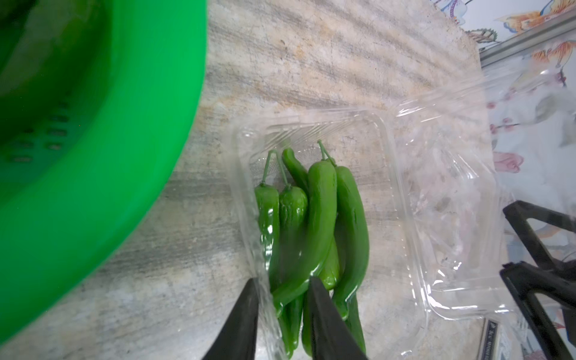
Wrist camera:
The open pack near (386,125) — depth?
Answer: around 10.0 inches
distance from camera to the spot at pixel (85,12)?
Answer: around 3.7 inches
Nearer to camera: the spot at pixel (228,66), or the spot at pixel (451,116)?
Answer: the spot at pixel (228,66)
